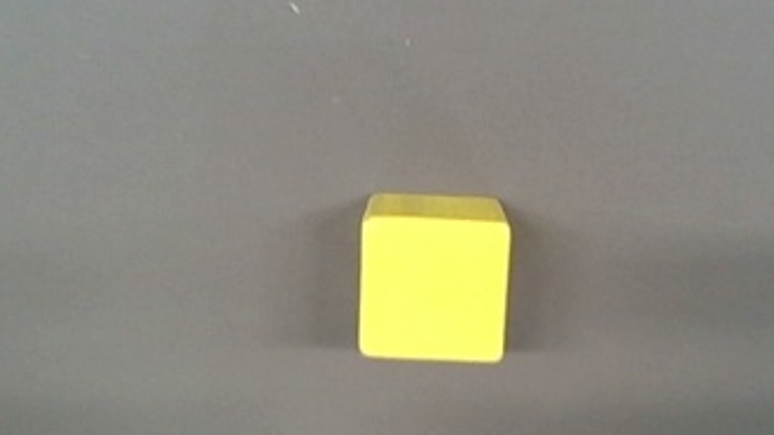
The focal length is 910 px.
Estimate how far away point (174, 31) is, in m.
0.34
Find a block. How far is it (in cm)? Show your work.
Location: (431, 279)
Edge pixels: (357, 276), (512, 281)
Size in the image = sqrt((512 - 357)**2 + (281 - 276)**2) = 155 px
Real size ~ 5.1 cm
Depth = focal length * real size / size in the image = 910 * 5.1 / 155 = 29.9 cm
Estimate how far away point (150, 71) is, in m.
0.34
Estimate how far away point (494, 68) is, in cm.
33.8
